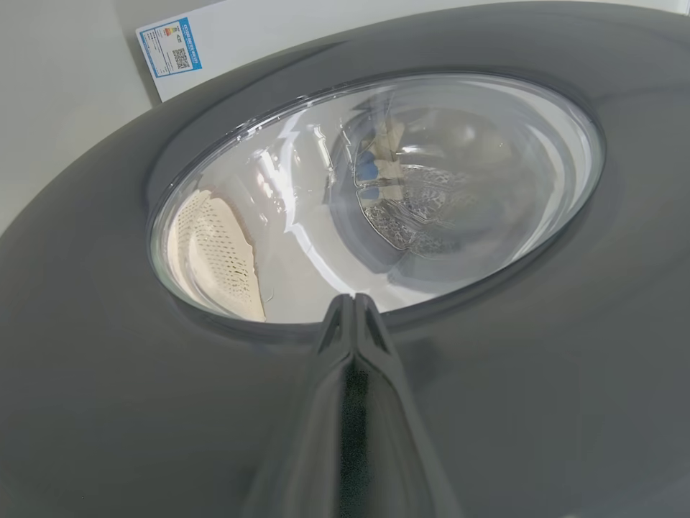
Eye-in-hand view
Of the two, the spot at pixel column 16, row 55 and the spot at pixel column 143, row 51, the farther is the spot at pixel column 143, row 51.
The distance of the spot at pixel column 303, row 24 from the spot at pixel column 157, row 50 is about 298mm.
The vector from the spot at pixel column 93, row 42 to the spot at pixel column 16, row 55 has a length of 112mm.
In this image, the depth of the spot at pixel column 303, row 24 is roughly 438mm.
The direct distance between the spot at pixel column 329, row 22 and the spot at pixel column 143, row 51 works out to 357mm.
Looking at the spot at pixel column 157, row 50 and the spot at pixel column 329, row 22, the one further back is the spot at pixel column 157, row 50.
